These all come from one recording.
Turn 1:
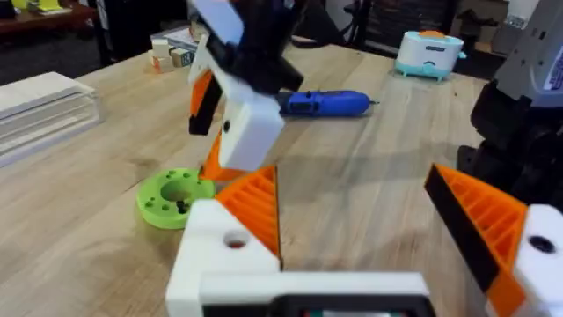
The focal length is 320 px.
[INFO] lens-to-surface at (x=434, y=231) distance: 387 mm.
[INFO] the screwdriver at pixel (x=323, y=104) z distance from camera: 558 mm.
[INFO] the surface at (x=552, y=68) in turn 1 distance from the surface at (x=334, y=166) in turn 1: 261 mm.
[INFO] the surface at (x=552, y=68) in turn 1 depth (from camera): 297 mm.
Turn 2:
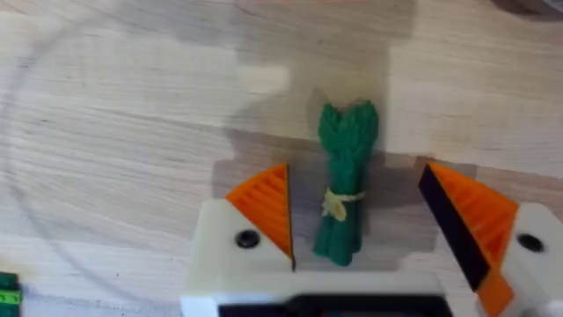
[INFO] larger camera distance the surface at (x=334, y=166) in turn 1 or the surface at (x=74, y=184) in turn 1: The surface at (x=334, y=166) in turn 1.
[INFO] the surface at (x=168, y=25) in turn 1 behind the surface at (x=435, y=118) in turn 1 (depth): 1755 mm.
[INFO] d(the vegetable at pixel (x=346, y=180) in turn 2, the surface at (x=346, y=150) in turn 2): 18 mm.
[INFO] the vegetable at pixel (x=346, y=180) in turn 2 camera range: 183 mm.
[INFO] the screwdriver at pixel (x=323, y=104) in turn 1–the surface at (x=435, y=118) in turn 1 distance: 236 mm.
